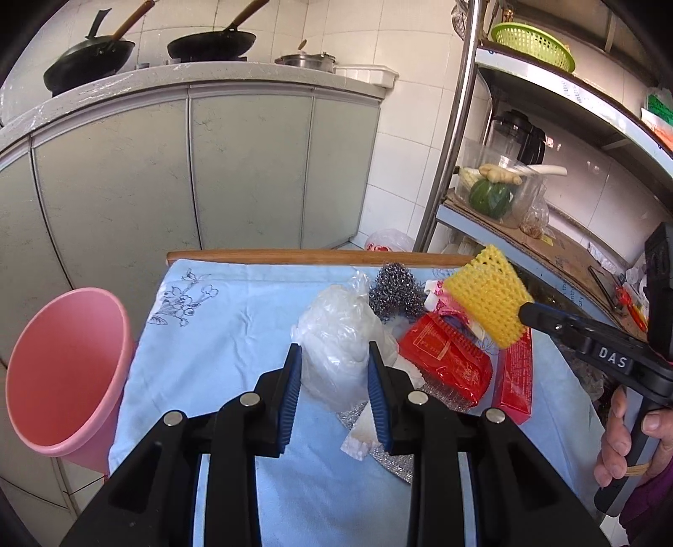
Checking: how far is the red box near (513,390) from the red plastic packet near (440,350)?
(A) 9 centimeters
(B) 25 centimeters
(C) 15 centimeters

(A)

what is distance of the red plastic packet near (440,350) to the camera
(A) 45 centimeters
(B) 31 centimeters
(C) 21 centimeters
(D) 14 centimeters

(C)

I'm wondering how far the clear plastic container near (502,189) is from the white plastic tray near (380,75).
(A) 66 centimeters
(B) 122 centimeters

(A)

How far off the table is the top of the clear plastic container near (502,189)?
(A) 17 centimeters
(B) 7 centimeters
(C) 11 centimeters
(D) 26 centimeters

(A)

